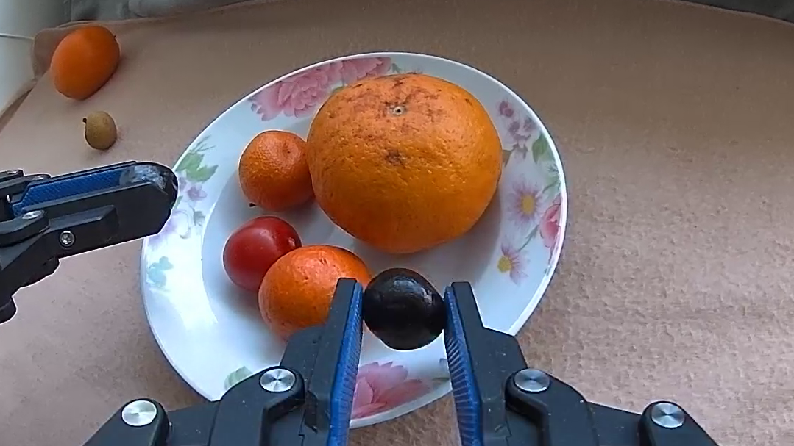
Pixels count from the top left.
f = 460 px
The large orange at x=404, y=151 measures 68 millimetres across.
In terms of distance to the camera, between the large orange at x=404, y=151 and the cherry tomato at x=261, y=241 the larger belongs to the cherry tomato.
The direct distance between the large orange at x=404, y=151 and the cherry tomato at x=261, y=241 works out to 68 millimetres.
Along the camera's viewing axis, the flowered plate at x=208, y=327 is 161 millimetres out.
